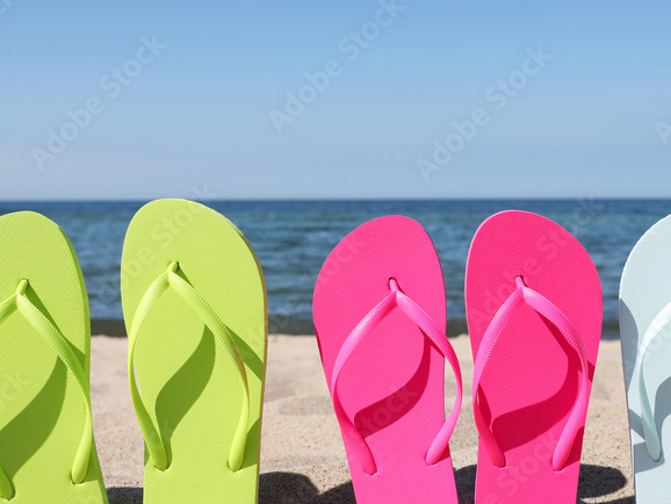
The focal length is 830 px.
Determine the physical width of the pink strap seen at [359, 337]. Answer in m. Roughly is fine. Reply in plain English.
=> I'd estimate 0.08 m.
Determine the length of the pink strap seen at [359, 337]. Answer in m. Roughly is fine. Reply in plain English.
=> Around 0.13 m, longest side.
i need the depth for the pink flip flop seen at [389, 367]
Answer in m. Roughly is fine. Reply in plain English.
=> Looks like 0.60 m.
What is the distance between the pink strap seen at [359, 337] and the pink flip flop seen at [389, 367], measured point to point? Answer in m. Roughly is fine. Reply in plain English.
=> Roughly 0.06 m in a straight line.
